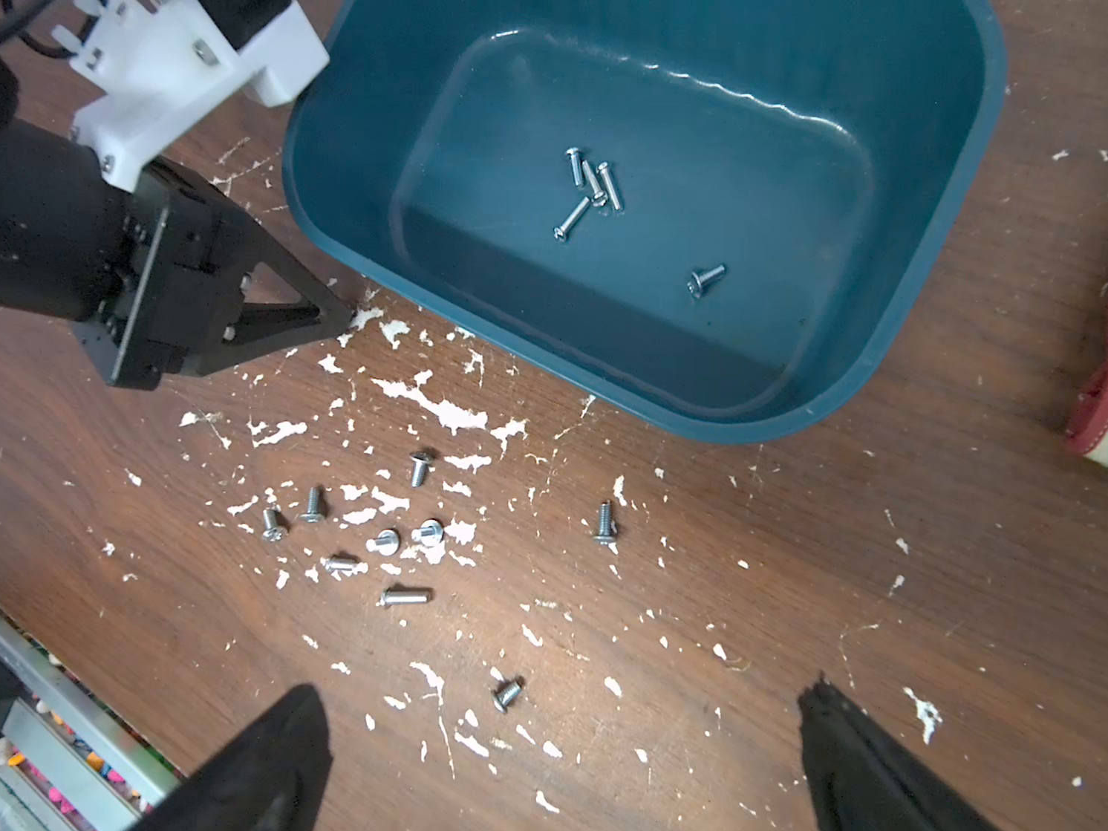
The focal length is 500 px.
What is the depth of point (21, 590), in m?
0.30
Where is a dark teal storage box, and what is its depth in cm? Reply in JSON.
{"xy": [612, 362], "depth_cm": 23.1}
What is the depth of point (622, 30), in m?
0.24
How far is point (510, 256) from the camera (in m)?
0.25
